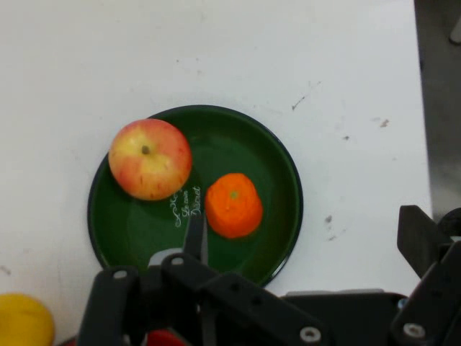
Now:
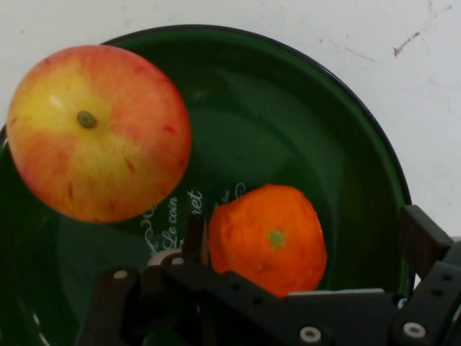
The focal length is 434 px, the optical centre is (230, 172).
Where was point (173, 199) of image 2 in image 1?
[186, 191]
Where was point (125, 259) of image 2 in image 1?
[163, 222]
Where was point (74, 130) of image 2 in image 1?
[140, 154]
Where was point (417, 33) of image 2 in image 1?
[303, 97]
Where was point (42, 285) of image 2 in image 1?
[123, 237]
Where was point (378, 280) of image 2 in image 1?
[287, 215]
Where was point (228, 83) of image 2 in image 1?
[208, 131]
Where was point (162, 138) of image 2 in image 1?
[178, 154]
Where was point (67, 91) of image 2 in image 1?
[136, 138]
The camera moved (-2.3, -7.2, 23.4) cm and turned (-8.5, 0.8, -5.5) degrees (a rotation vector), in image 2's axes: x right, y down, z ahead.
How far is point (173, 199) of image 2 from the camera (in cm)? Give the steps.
Same point in image 1: (186, 191)
Lens distortion: small
Corrected for the turn = (186, 191) rotated by (8.5, -0.8, 5.5) degrees = (181, 122)
Parallax in y = 122 - 199 = -77 px
Pixels from centre = 122 - 172 = -50 px
Depth = (focal length * move down - pixels from centre * move ahead) / parallax = (434 * (-7.2) - (-50) * 23.4) / (-77) = (-3124.8 - (-1170)) / (-77) = -1954.8 / (-77) = 25.4 cm
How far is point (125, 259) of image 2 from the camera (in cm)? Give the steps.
Same point in image 1: (163, 222)
Lens distortion: small
Corrected for the turn = (163, 222) rotated by (8.5, -0.8, 5.5) degrees = (156, 151)
Parallax in y = 151 - 259 = -108 px
Pixels from centre = 151 - 172 = -21 px
Depth = (focal length * move down - pixels from centre * move ahead) / parallax = (434 * (-7.2) - (-21) * 23.4) / (-108) = (-3124.8 - (-491.4)) / (-108) = -2633.4 / (-108) = 24.4 cm
